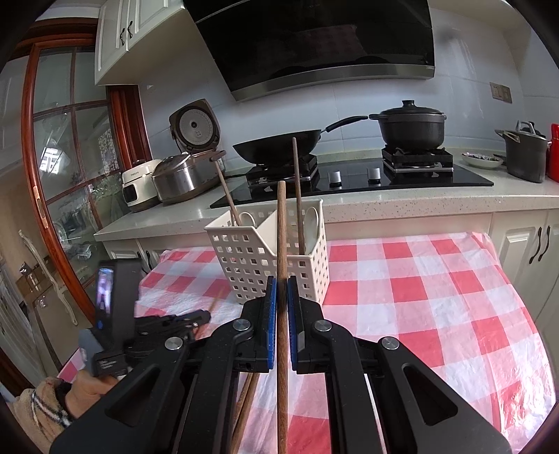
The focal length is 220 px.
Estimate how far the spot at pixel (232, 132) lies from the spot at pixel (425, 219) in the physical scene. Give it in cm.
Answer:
97.3 cm.
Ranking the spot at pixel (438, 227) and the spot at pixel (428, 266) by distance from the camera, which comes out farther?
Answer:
The spot at pixel (438, 227).
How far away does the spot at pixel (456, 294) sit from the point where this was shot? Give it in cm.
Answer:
24.1 cm.
